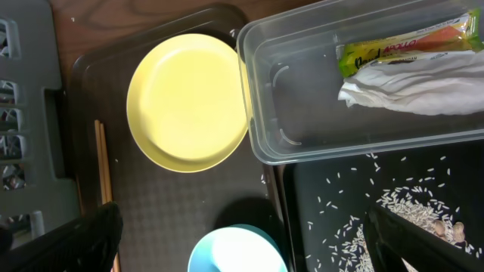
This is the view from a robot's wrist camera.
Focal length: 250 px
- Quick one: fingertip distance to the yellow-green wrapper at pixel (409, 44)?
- about 27.6cm
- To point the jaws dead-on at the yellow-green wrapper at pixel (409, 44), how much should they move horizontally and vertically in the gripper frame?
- right 17.9cm and up 5.2cm
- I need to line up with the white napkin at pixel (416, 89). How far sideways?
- right 18.4cm
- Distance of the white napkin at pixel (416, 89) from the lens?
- about 25.6cm
